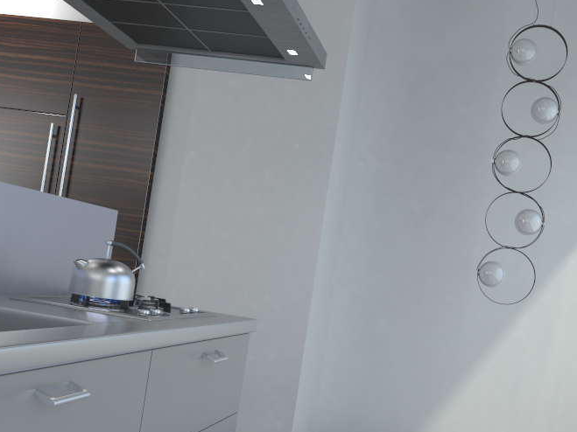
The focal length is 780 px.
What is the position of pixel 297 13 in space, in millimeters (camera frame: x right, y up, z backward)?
(34, 727, -2846)

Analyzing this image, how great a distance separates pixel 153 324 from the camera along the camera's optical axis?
2497 millimetres

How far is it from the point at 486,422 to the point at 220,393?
105 inches

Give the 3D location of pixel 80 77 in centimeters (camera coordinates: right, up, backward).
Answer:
(-129, 86, -501)

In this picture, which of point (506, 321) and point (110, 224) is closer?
point (110, 224)

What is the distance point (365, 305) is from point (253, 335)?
105 cm

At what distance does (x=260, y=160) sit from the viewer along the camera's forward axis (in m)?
4.76

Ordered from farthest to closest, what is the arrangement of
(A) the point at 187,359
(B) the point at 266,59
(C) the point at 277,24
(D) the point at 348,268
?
1. (D) the point at 348,268
2. (B) the point at 266,59
3. (C) the point at 277,24
4. (A) the point at 187,359

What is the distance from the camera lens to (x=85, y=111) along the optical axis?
4.98 metres

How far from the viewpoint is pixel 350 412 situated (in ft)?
17.5

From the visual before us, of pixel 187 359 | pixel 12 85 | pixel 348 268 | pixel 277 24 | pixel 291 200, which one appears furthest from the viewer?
pixel 348 268

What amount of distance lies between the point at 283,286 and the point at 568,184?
2097mm

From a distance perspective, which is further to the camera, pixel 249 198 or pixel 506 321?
pixel 506 321

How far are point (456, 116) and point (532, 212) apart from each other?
1135mm

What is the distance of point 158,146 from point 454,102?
2.05 meters

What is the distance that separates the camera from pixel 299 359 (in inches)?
180

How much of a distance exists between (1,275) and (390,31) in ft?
11.8

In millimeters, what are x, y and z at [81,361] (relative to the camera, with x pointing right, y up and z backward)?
(-512, -363, -1948)

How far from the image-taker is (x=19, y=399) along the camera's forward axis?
1688mm

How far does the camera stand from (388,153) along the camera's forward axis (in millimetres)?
5464

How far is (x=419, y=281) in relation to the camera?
5326 millimetres

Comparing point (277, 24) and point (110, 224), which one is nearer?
point (277, 24)

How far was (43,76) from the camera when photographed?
5.07m
